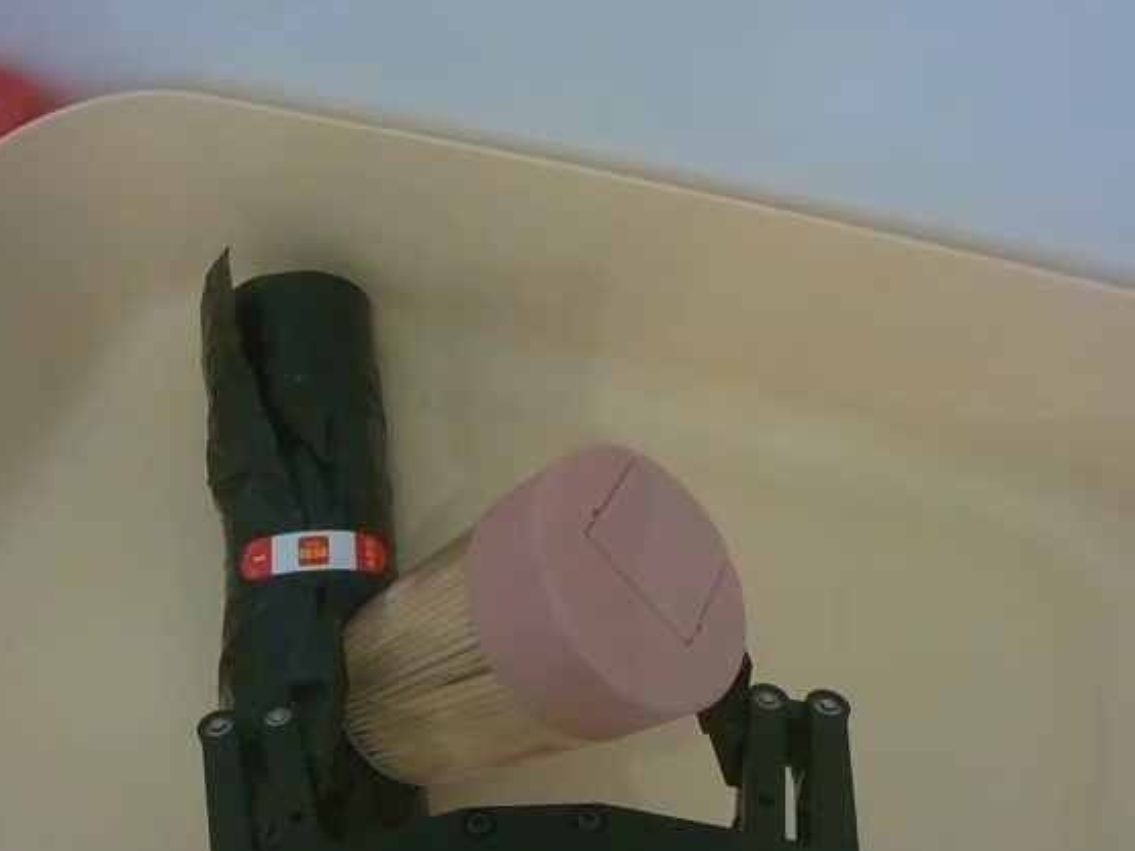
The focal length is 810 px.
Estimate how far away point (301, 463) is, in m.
0.206
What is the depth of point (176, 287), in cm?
26.3
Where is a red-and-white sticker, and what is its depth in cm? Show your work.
Location: (279, 555)
Endpoints: (239, 557), (384, 550)
Span in pixels = sqrt((384 - 239)^2 + (557 - 550)^2) = 145 px
Real span ≈ 3.6 cm
Distance = focal length * real span / span in pixels = 810 * 3.6 / 145 = 20.1 cm
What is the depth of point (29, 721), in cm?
22.1
